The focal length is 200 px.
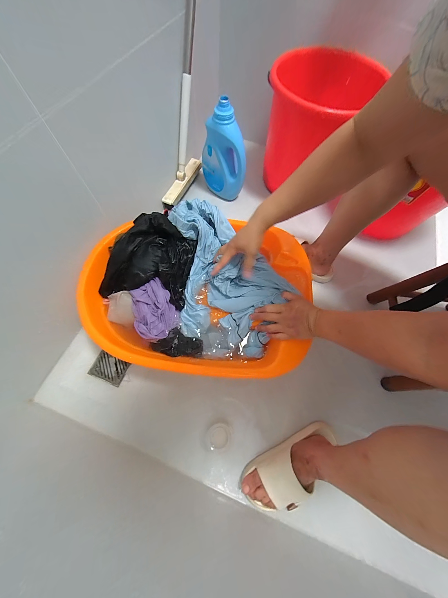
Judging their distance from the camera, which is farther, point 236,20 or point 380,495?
point 236,20

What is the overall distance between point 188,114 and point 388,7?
565mm

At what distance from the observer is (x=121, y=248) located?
48.2cm

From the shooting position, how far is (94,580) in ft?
0.857

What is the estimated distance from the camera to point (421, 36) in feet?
0.616

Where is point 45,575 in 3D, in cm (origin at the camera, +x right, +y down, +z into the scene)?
(-23.8, 36.8, 26.8)

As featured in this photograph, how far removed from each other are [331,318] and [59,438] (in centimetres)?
62.5

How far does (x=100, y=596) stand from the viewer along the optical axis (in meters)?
0.245

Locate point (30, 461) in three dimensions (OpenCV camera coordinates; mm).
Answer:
(-380, 318, 394)

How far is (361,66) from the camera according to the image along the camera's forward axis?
1.886ft

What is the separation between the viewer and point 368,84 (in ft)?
1.975

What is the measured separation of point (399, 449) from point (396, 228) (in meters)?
0.677

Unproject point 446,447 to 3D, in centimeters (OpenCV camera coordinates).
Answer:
(22.1, 14.7, 20.0)

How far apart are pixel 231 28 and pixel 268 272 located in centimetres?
77.9

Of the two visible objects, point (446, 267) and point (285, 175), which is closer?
point (446, 267)

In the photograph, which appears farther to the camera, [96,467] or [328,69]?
[328,69]

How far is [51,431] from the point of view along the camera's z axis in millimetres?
442

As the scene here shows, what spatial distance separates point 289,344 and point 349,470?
8.24 inches

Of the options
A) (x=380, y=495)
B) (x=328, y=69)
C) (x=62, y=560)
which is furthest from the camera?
(x=328, y=69)

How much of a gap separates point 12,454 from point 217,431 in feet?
1.337

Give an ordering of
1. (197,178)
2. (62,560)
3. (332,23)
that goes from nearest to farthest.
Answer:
(62,560) < (332,23) < (197,178)

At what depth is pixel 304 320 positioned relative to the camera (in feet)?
1.371

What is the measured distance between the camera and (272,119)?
615 mm
